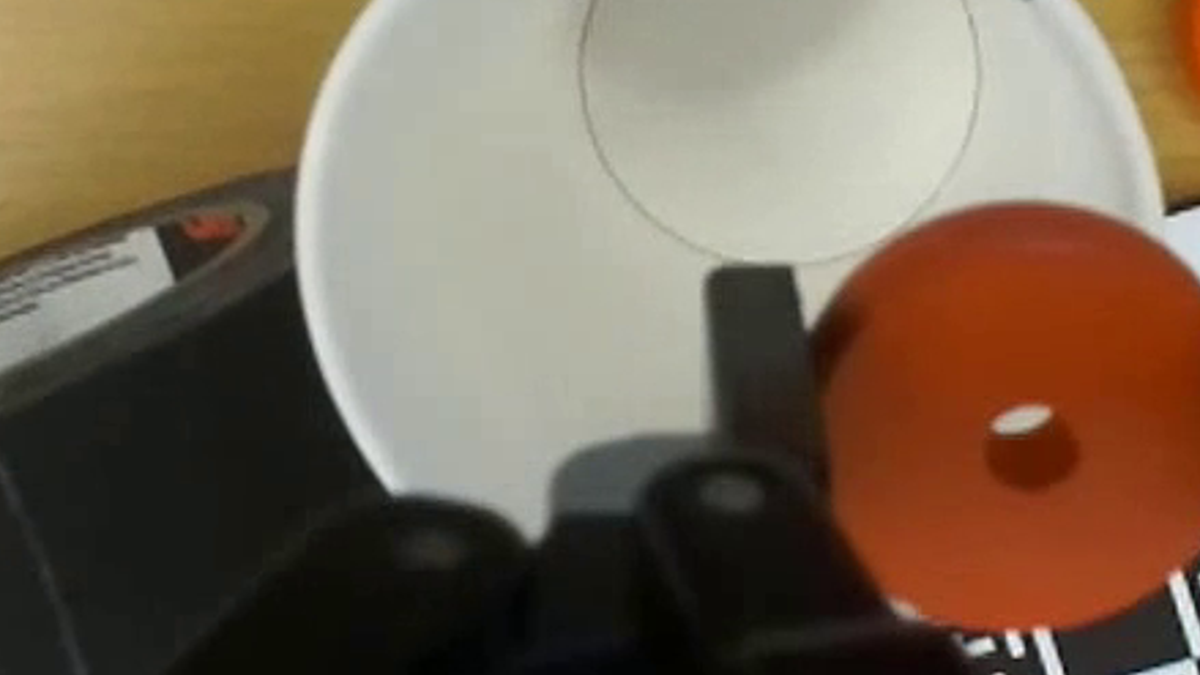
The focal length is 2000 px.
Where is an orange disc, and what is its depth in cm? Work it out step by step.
Location: (1026, 362)
Edges: (1012, 206), (1057, 627)
Span in the image = √((1057 - 1012)² + (627 - 206)²) = 423 px
True span ≈ 3.5 cm
Depth = focal length · true span / span in the image = 2000 · 3.5 / 423 = 16.5 cm
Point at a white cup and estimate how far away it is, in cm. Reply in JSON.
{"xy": [723, 53], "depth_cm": 30.2}
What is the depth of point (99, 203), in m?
0.327
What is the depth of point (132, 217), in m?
0.318
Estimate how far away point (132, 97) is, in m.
0.321
